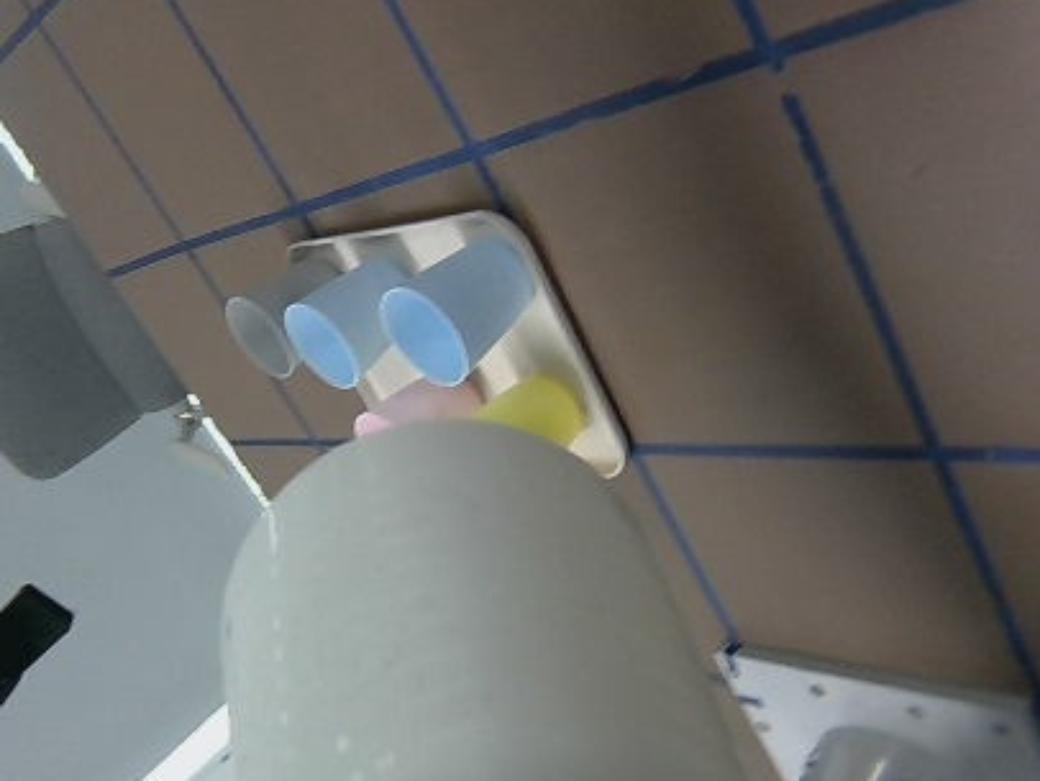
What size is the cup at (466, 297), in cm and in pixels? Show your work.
Physical size: about 10.3 cm
Edge pixels: (406, 352), (516, 253)
Apparent size = sqrt((516 - 406)^2 + (352 - 253)^2) = 148 px
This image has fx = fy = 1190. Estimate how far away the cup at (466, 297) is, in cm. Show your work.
Depth = focal length * physical size / apparent size = 1190 * 10.3 / 148 = 82.8 cm
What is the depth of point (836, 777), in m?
0.85
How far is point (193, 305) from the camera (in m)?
1.24
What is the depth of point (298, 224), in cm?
98.2
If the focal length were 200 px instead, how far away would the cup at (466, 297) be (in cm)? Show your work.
Depth = focal length * physical size / apparent size = 200 * 10.3 / 148 = 13.9 cm
